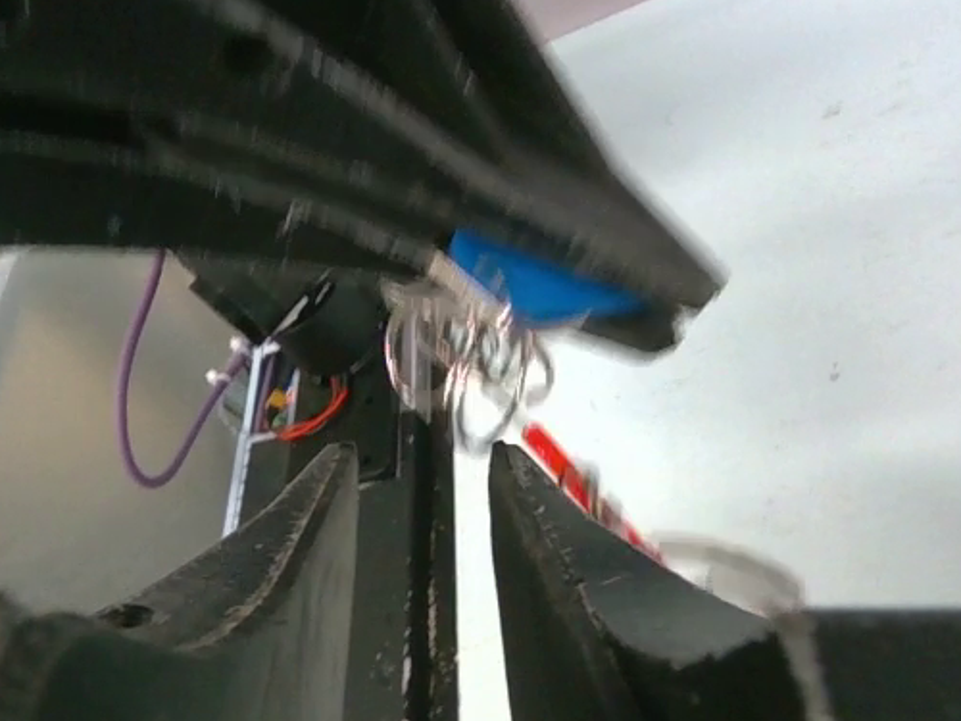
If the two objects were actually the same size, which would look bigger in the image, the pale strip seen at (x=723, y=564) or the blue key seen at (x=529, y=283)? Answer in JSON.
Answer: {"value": "the blue key"}
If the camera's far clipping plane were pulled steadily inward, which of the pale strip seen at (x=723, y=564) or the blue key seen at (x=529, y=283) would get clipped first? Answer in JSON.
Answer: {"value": "the pale strip"}
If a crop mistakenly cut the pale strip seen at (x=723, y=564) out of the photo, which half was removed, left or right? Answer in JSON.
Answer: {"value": "right"}
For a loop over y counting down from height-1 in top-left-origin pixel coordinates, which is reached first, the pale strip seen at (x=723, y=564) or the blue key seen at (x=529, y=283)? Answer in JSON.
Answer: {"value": "the pale strip"}
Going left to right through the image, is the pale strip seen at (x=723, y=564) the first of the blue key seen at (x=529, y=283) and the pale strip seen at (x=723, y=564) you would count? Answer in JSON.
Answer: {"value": "no"}
